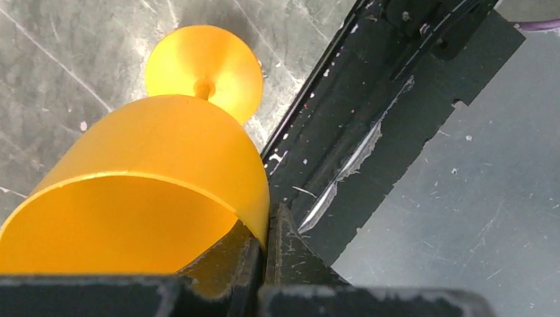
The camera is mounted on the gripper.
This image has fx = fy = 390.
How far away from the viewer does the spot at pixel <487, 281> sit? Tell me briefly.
Roughly 42.7 centimetres from the viewpoint.
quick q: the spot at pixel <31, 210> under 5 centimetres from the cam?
No
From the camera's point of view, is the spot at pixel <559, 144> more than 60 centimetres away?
No
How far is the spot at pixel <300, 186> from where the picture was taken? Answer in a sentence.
It's about 34.6 centimetres away.
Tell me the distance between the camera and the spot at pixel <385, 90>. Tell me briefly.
31.1 centimetres from the camera.
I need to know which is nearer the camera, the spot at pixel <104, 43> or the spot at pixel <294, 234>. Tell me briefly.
The spot at pixel <294, 234>, it seems.
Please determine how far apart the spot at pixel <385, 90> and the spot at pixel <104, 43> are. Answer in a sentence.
My estimate is 21.5 centimetres.
